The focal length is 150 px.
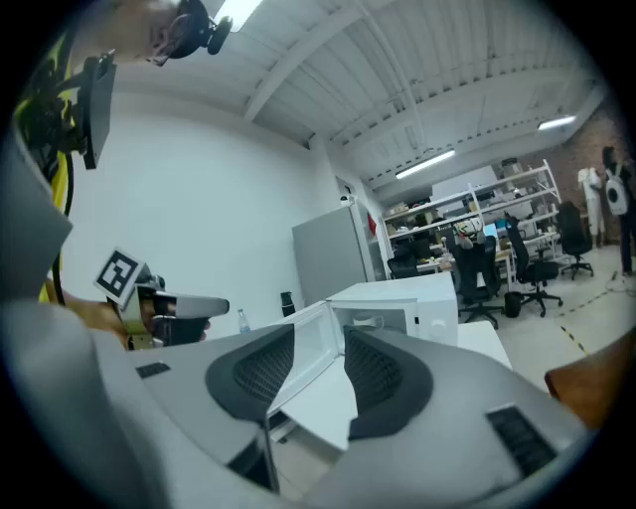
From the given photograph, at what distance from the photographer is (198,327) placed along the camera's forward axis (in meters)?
0.184

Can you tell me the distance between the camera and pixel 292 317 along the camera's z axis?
1.489ft

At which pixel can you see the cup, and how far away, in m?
(370,319), 0.562 m

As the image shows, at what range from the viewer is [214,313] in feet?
0.630
